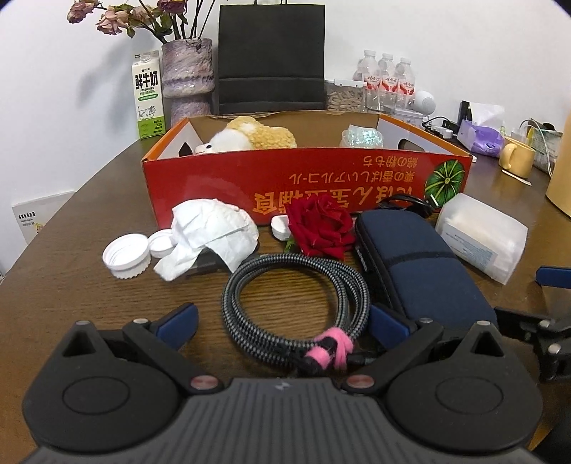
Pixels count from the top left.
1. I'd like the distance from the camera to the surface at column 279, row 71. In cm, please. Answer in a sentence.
Looking through the camera, the surface at column 279, row 71 is about 53.8 centimetres away.
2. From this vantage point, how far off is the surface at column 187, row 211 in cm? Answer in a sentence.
From where the picture was taken, the surface at column 187, row 211 is about 17.9 centimetres away.
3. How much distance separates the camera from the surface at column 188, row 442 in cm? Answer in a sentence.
As far as I can tell, the surface at column 188, row 442 is 3.8 centimetres from the camera.
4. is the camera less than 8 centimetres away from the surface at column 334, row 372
No
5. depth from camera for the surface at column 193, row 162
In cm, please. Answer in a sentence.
In camera coordinates, the surface at column 193, row 162 has a depth of 18.9 centimetres.
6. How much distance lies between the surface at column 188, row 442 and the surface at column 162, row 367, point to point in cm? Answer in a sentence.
Measured in 3D, the distance from the surface at column 188, row 442 to the surface at column 162, row 367 is 3.2 centimetres.
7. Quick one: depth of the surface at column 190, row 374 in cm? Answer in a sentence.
The z-distance from the camera to the surface at column 190, row 374 is 6.3 centimetres.
